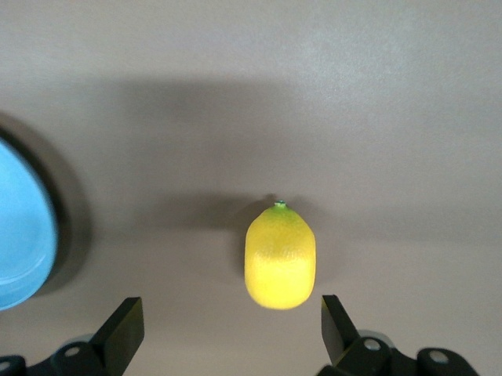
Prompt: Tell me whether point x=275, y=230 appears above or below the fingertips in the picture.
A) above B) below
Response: A

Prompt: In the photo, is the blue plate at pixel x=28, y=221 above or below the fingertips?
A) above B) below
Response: A

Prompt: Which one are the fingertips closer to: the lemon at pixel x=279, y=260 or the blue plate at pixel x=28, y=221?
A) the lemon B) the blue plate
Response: A

